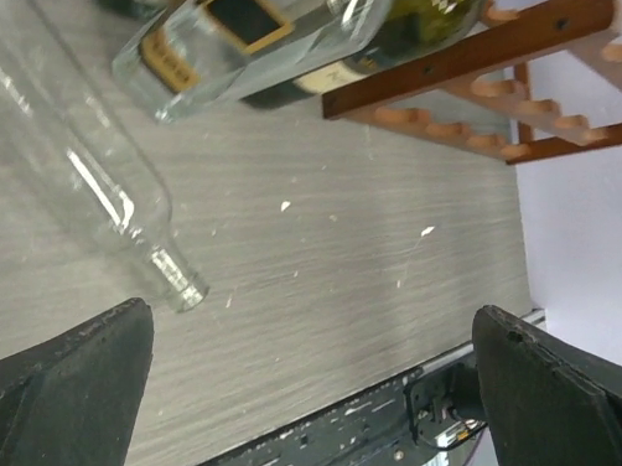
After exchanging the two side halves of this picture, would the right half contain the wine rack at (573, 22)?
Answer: No
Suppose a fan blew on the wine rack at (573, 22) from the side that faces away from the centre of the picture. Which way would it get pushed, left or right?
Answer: Left
